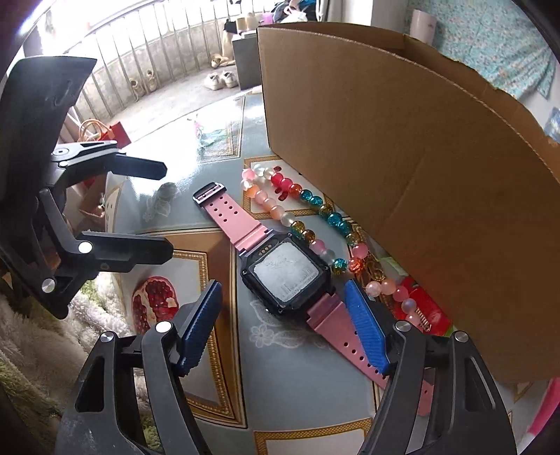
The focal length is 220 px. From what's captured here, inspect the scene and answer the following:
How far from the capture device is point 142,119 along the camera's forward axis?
122.0cm

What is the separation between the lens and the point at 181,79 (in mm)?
1578

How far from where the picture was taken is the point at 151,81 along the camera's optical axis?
144.6cm

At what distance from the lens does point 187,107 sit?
3.838ft

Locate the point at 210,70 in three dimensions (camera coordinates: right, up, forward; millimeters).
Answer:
(-753, 1591, 1602)

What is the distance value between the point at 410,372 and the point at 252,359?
87mm

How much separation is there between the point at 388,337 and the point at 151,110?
1931mm

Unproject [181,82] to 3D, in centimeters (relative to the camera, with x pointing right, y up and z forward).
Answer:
(-101.0, 142.5, 152.7)

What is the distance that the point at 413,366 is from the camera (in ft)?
0.166

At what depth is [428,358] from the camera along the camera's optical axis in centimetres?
5.8

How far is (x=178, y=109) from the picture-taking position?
1.188 m

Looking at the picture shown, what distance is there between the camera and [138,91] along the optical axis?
1.433m
